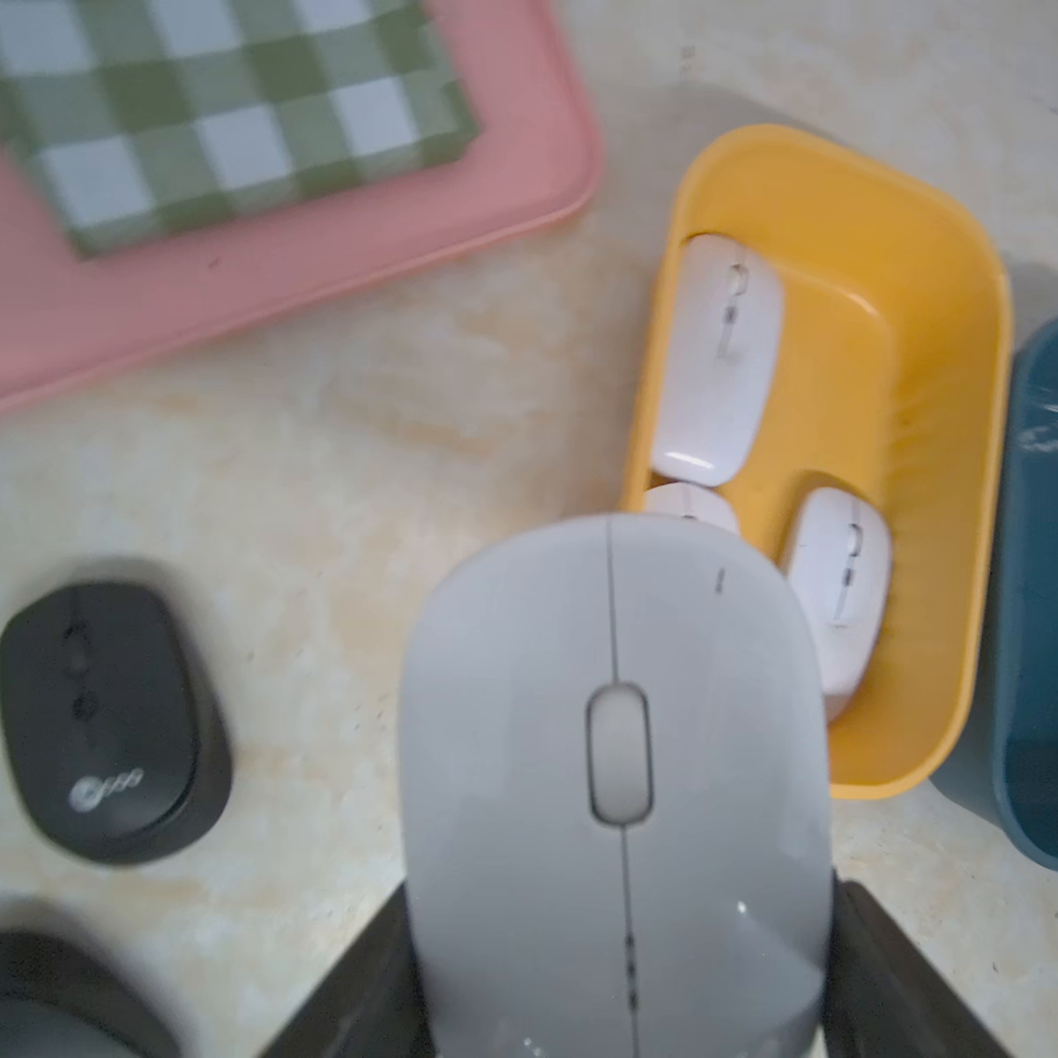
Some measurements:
Prompt: Where would you grab the yellow box at pixel (884, 413), its left or right side, to pull it in toward the middle of the image?
Response: Left

Prompt: On a mirror-reversed display of this view, which side of the glossy white mouse at pixel (837, 556) would the black mouse at pixel (108, 707) show up on, left or right?
Response: Right

Prompt: Splitting the image with a vertical line between the glossy white mouse at pixel (837, 556) and the black mouse at pixel (108, 707), is the black mouse at pixel (108, 707) in the right or left part?
Response: Left

